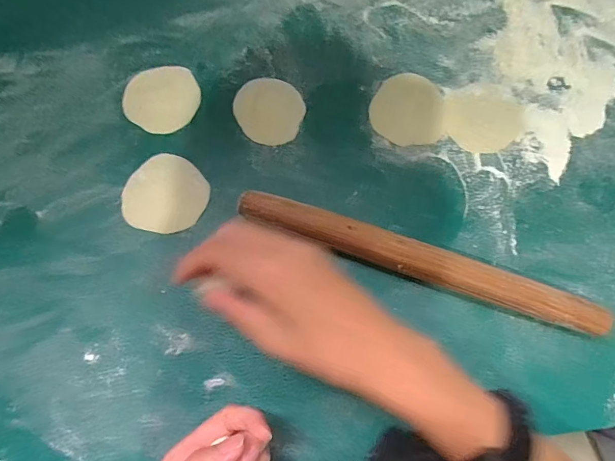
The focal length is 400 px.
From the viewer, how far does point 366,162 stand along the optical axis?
1.097ft

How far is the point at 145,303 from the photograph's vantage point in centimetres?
31.2

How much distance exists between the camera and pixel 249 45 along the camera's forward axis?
361 mm

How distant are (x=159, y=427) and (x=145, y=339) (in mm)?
66

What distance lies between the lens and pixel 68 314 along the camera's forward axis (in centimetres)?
31.1

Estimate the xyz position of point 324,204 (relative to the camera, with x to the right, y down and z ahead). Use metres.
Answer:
(0.014, -0.021, 0.328)

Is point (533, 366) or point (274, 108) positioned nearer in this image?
point (533, 366)

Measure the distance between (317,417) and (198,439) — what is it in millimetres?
88

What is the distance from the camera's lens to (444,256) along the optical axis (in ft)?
0.96

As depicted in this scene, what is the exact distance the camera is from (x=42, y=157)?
0.34 meters

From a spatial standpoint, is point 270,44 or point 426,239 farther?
point 270,44

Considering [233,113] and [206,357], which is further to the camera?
[233,113]

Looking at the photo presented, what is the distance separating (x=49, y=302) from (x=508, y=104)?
0.41 meters

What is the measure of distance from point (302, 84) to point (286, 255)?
0.18 m

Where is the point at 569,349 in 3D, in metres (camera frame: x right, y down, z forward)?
(0.196, 0.089, 0.299)

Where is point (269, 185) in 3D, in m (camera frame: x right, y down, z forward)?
(-0.031, -0.037, 0.332)

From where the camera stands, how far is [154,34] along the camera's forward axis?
366 millimetres

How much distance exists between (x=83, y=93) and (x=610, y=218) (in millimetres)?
451

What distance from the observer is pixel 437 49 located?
0.36 m

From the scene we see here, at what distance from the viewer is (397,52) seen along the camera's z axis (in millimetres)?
359

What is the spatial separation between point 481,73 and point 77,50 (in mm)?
358
